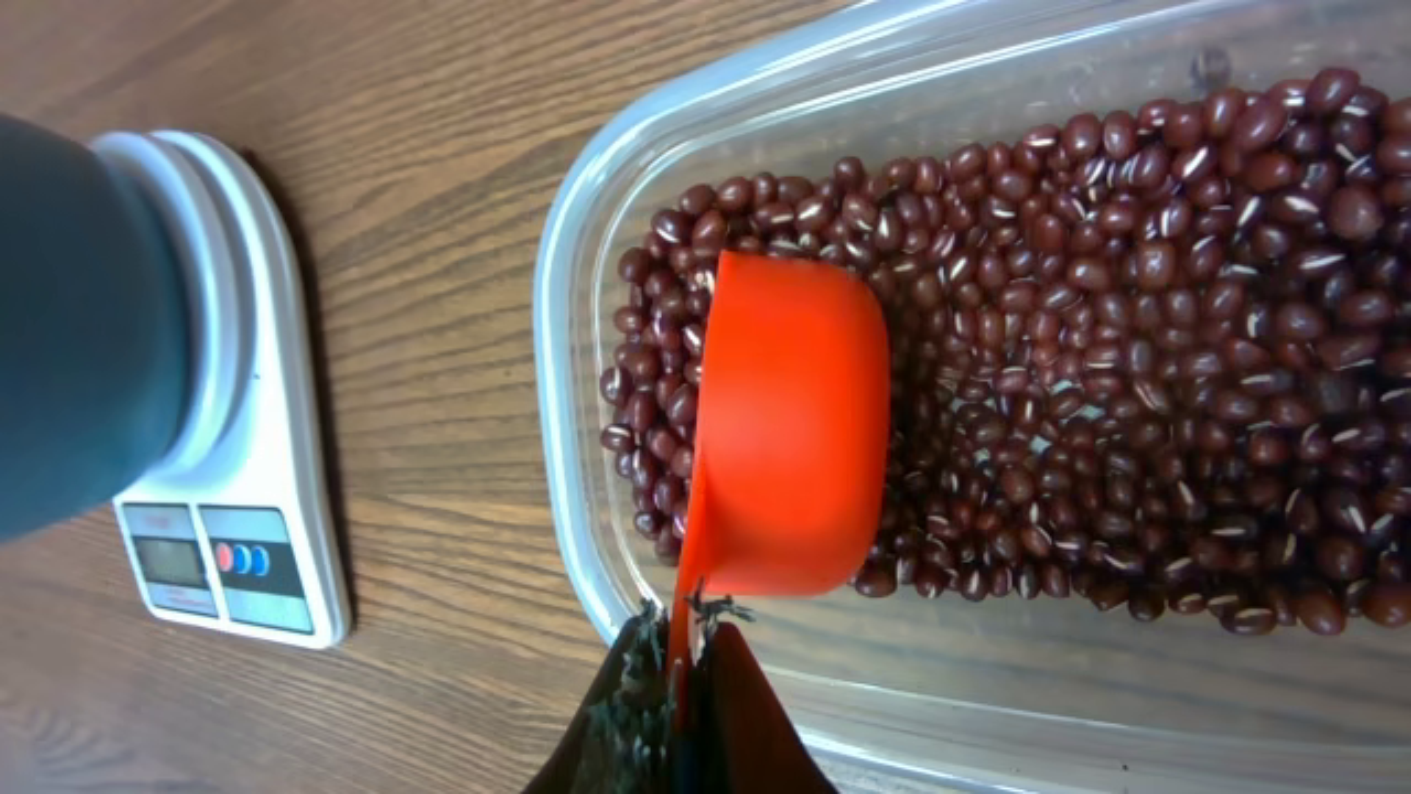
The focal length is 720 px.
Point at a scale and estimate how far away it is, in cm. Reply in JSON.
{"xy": [223, 510], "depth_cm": 30.4}
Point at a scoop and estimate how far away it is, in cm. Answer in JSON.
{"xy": [796, 365], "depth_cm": 10.7}
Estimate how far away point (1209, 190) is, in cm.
11.6
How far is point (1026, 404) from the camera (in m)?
0.14
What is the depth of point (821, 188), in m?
0.14
